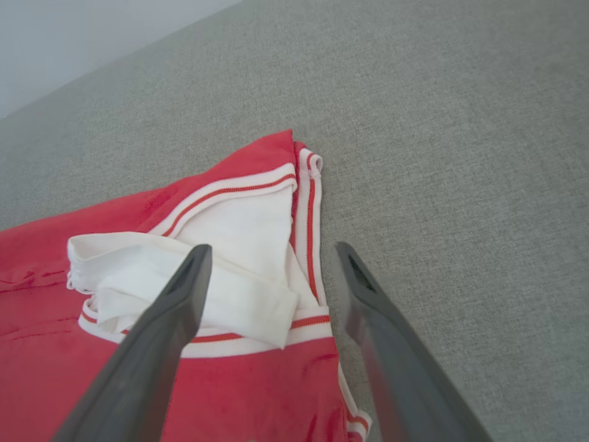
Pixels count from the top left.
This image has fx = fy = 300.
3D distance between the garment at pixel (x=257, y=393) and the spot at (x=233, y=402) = 15 millimetres.
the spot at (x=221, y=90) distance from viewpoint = 258 millimetres.
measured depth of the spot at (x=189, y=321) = 83 millimetres.
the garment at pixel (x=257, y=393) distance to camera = 147 millimetres.
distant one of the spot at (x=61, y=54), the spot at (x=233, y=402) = The spot at (x=61, y=54).
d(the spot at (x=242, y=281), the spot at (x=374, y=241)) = 78 millimetres.
